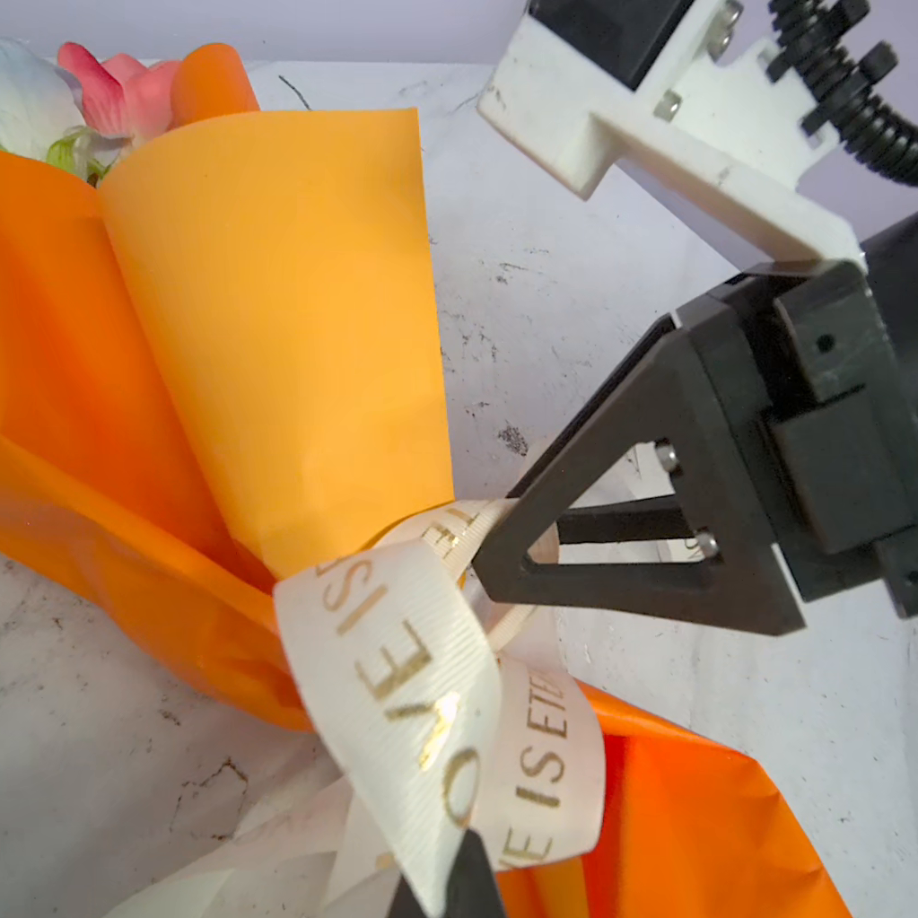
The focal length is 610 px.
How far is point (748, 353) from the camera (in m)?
0.120
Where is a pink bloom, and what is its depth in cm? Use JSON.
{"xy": [125, 93], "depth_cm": 27.8}
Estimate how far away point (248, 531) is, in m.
0.170
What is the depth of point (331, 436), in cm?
16.8
